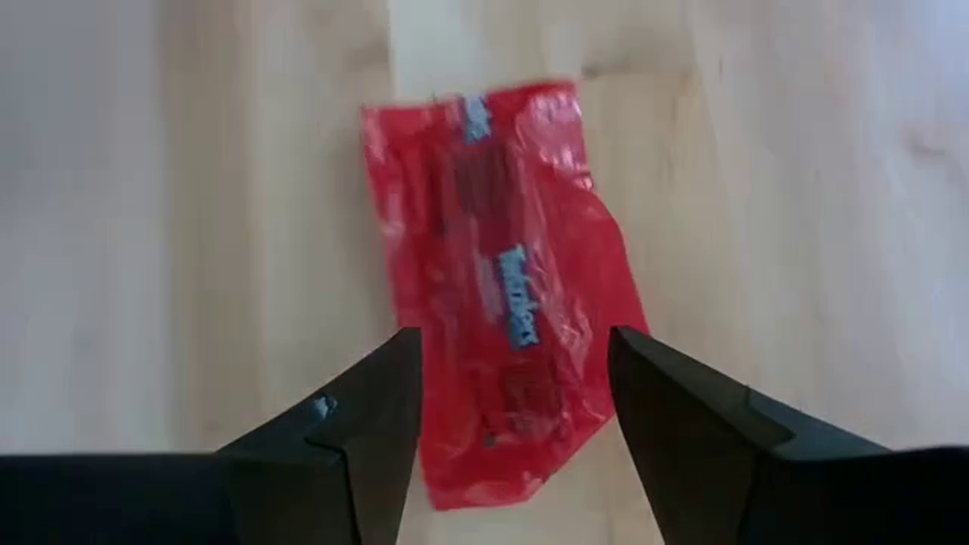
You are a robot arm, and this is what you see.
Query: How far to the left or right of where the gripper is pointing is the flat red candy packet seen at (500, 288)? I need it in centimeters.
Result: left by 0.6 cm
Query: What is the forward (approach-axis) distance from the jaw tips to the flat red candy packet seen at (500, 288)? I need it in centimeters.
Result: 2.3 cm
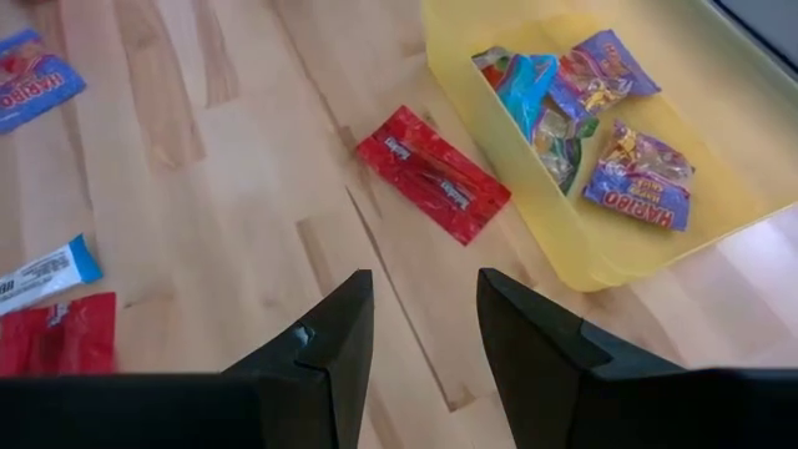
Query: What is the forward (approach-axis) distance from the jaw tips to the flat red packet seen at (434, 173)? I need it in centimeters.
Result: 19.4 cm
